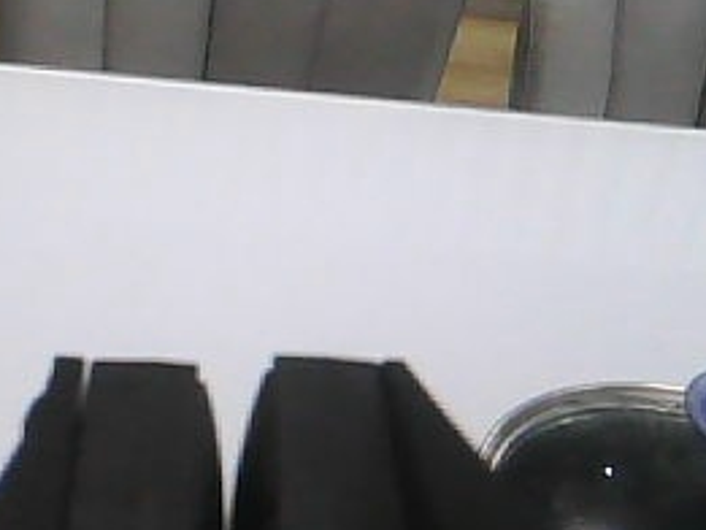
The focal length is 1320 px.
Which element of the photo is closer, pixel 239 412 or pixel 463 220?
pixel 239 412

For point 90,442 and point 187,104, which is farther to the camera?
point 187,104

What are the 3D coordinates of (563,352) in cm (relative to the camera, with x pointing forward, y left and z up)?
(70.2, -10.8, -4.4)

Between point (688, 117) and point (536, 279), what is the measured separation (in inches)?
30.88

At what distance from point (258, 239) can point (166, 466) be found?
659 millimetres

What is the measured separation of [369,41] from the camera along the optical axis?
4.498ft

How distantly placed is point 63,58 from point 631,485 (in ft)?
3.283

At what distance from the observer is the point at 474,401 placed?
65.0 cm

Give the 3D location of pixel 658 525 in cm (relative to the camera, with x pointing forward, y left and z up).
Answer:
(43.3, -9.4, -8.0)

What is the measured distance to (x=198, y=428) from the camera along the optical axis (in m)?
0.103

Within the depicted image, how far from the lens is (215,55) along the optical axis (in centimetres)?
143.1

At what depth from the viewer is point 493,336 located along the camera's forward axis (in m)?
0.707

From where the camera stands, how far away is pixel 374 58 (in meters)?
1.372

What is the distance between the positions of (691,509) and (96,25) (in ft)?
3.411

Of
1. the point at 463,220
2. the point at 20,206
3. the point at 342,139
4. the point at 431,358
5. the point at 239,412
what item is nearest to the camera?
the point at 239,412

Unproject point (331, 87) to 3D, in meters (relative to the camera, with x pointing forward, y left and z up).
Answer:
(1.406, 0.022, 0.189)

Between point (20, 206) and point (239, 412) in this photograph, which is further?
point (20, 206)

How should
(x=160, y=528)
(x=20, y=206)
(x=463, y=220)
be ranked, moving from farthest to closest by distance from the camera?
1. (x=463, y=220)
2. (x=20, y=206)
3. (x=160, y=528)

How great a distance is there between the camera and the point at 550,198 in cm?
85.8

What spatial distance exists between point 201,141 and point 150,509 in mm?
774

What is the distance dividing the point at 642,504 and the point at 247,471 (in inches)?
14.06

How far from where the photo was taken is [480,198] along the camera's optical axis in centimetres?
84.3

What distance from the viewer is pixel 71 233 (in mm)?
726
